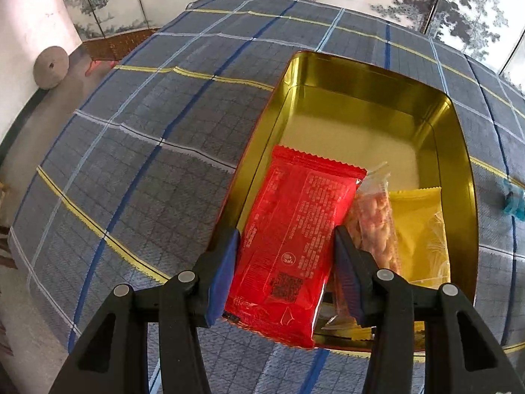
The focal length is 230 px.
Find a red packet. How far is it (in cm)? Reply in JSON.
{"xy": [295, 240], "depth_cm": 11.1}
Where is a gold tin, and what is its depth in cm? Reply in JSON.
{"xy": [366, 94], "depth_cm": 23.2}
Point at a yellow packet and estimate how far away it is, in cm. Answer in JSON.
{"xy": [422, 229], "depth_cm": 12.8}
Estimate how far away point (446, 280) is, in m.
0.108
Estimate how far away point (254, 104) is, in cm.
23.4
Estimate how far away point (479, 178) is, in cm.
19.9
